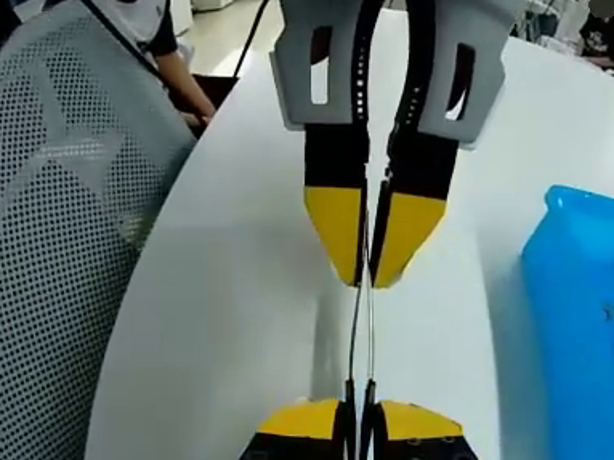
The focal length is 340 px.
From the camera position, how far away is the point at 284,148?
25.0 cm

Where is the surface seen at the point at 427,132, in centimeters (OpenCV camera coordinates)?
(4.1, -3.5, 11.0)

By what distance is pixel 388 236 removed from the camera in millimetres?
128

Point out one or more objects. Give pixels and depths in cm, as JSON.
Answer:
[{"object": "container", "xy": [568, 338], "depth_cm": 11.9}]

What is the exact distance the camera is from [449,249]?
0.19 meters

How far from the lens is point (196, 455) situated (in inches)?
4.64

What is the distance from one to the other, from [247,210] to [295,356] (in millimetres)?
97

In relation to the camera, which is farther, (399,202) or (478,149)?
(478,149)

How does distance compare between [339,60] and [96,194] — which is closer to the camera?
[339,60]

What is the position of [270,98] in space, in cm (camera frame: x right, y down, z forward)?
(-3.8, -12.3, 30.3)

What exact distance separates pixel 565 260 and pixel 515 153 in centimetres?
15.9

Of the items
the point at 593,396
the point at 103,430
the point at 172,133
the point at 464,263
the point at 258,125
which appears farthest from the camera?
the point at 258,125

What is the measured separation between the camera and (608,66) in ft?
4.19

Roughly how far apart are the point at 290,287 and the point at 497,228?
138 mm

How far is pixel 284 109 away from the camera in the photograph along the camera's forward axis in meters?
0.12

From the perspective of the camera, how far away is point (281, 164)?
0.780ft

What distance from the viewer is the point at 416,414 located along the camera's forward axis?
0.291 feet

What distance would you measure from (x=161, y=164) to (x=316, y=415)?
0.713ft
